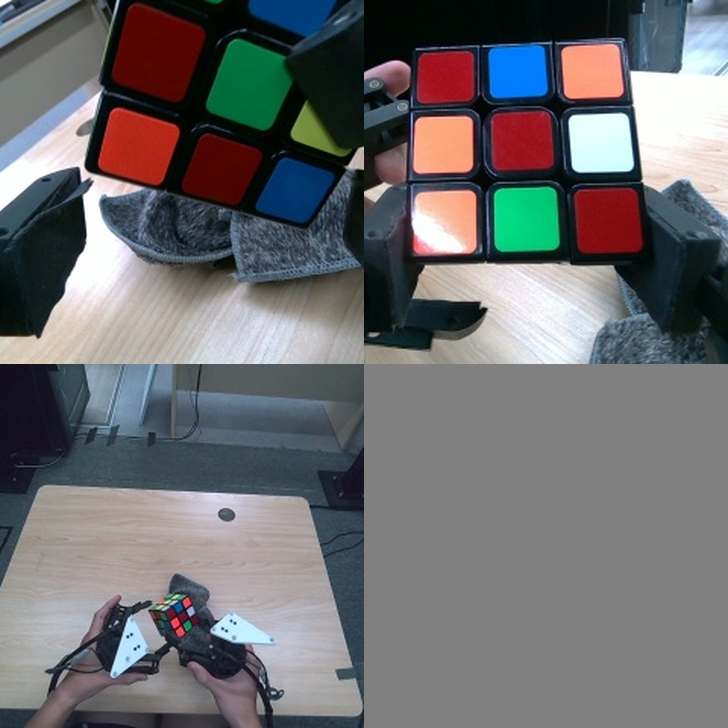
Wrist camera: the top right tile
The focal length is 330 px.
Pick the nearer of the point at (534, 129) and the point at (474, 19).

Checking the point at (534, 129) against the point at (474, 19), the one with less depth is the point at (534, 129).

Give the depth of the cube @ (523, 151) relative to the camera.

Along the camera's viewing axis, the cube @ (523, 151) is 8.3 centimetres out.

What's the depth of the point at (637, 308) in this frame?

Looking through the camera, the point at (637, 308) is about 21.4 centimetres away.

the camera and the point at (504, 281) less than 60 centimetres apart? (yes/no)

yes

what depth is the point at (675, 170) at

In this image, the depth of the point at (675, 170) is roughly 34.9 centimetres.

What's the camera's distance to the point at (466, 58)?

The camera is separated from the point at (466, 58) by 8.7 centimetres.

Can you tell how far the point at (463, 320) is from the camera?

The point at (463, 320) sits 10.7 centimetres from the camera.

